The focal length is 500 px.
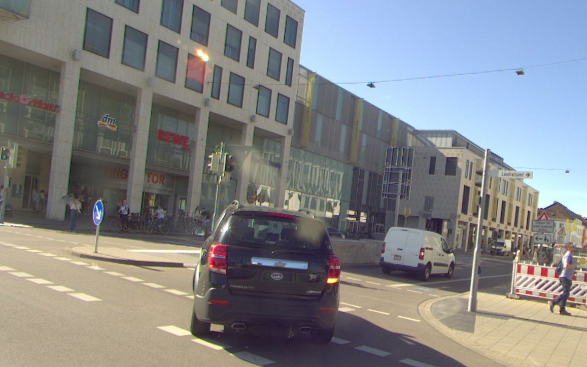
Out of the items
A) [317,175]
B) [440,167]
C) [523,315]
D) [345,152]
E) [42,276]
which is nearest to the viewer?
[42,276]

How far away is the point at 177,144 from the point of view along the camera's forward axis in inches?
1557

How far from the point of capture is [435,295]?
14.1 metres

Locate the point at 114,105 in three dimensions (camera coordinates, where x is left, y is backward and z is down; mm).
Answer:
(12658, -39284, -5252)

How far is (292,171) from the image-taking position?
55.0m

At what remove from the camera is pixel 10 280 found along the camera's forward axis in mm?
8976

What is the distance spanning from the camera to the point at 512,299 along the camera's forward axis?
45.8ft

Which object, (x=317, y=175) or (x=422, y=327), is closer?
(x=422, y=327)

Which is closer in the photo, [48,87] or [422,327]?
[422,327]

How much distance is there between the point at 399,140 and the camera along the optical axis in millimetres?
73820

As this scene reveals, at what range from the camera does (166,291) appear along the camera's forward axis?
9644 millimetres

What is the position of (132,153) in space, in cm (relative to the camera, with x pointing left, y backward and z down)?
(1092, -3710, -192)

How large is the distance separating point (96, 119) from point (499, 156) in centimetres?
3284

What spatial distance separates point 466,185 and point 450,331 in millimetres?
65280

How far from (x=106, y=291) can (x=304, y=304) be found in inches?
180

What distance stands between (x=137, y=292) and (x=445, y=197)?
64421 millimetres

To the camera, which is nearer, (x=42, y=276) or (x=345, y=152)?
(x=42, y=276)

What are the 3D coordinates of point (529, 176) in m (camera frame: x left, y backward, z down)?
(-5.22, -10.49, -0.17)

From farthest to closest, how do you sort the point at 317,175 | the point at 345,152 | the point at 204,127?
the point at 345,152
the point at 317,175
the point at 204,127

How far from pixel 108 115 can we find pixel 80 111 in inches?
78.5

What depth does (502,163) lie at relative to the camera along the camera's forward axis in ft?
38.9

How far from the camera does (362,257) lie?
20.0 metres

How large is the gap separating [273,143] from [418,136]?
3203 cm
